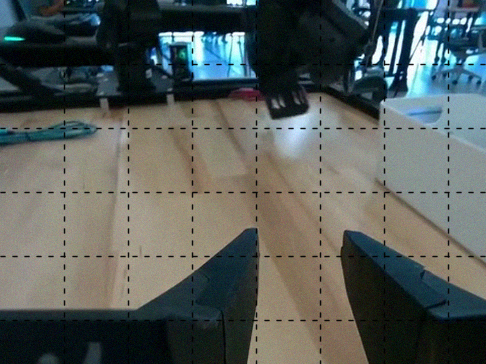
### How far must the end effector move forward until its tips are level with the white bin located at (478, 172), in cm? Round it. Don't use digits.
Thirteen centimetres.

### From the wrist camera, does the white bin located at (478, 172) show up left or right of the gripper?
Right.

